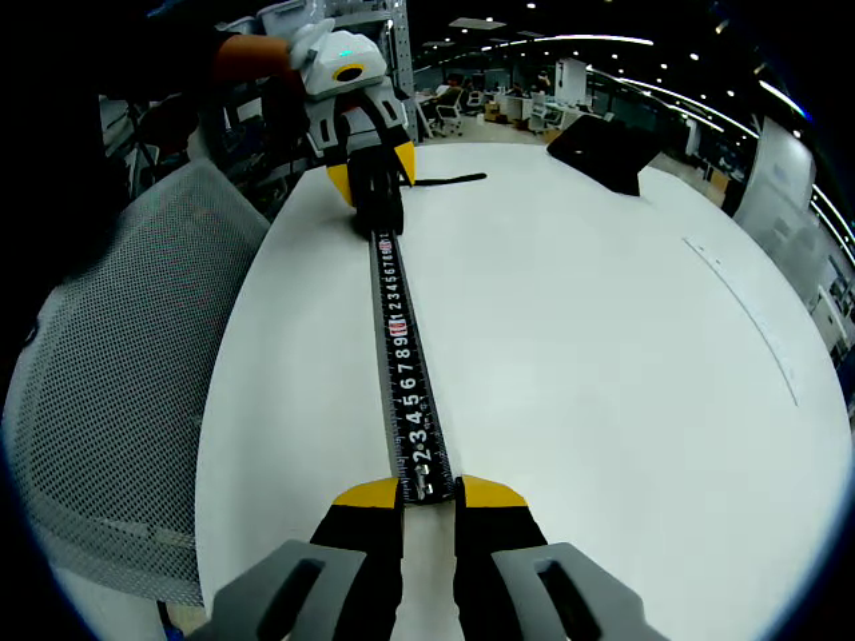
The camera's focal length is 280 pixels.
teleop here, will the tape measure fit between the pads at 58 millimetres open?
Yes.
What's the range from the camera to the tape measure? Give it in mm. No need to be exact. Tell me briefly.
Around 116 millimetres.
